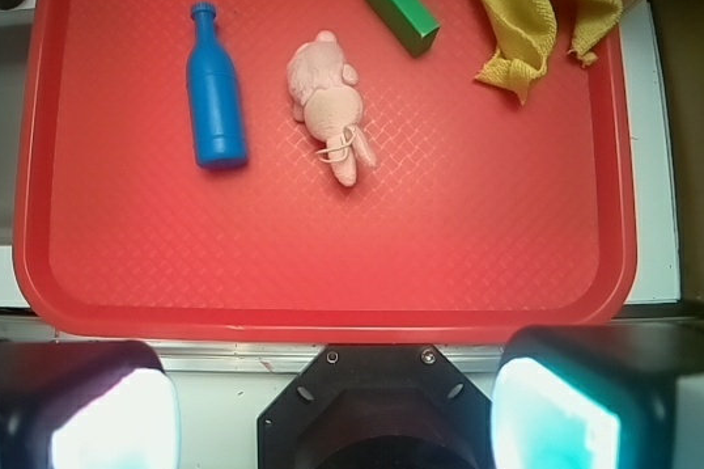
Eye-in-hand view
[request] Determine the distance from the green block @ x=398, y=7 to the blue bottle @ x=216, y=105. (Unit: metres) Digits only.
[reply] 0.13
[request] Planning a pinch grasp on the blue bottle @ x=216, y=105: how wide is it in metres? Digits only.
[reply] 0.03
[request] If you stretched a string from the red tray @ x=314, y=273 straight to the crumpled yellow cloth @ x=538, y=4, how long would it be in metres? Digits only.
[reply] 0.23
[request] In the real world, how long is the blue bottle @ x=216, y=105 in metres? Digits only.
[reply] 0.11
[request] From where this photo was taken, how far away is the green block @ x=398, y=7 in metres? Digits only.
[reply] 0.27
